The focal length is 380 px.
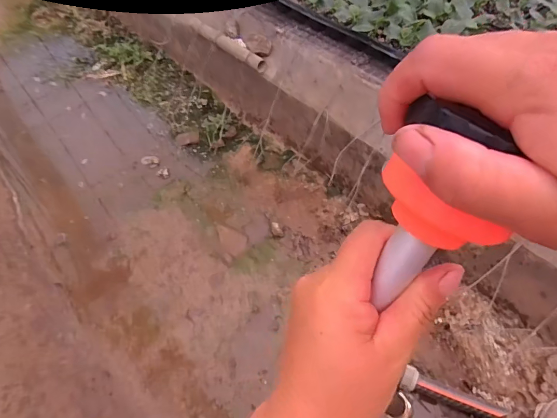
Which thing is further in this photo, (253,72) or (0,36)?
(0,36)

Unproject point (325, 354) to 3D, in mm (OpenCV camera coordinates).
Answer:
(21, 65, 172)

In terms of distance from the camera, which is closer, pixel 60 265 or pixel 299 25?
pixel 60 265

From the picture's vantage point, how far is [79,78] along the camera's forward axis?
1.358 meters

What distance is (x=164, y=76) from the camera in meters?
1.314

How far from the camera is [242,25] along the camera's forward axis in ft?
3.333

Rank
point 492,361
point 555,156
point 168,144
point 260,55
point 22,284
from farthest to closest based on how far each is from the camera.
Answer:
1. point 168,144
2. point 260,55
3. point 22,284
4. point 492,361
5. point 555,156

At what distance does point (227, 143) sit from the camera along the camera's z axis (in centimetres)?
108.4

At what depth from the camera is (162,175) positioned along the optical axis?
1.035m

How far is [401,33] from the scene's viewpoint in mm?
761

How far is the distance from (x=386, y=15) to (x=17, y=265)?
97.6cm

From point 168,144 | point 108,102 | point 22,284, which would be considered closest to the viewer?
point 22,284

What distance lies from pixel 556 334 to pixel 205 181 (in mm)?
811

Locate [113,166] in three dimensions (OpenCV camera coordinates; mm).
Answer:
(-460, -118, 1068)

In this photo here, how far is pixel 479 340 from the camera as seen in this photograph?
701 mm

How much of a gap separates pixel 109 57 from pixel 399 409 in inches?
57.56

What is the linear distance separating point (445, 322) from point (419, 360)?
87 mm

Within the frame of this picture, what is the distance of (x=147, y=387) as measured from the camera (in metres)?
0.688

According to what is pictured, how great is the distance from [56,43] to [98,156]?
29.83 inches

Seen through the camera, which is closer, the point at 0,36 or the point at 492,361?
the point at 492,361

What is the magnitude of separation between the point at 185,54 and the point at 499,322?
112.9cm

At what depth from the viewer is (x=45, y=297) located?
811 mm

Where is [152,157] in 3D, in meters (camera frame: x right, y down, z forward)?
(-0.357, -0.146, 1.080)
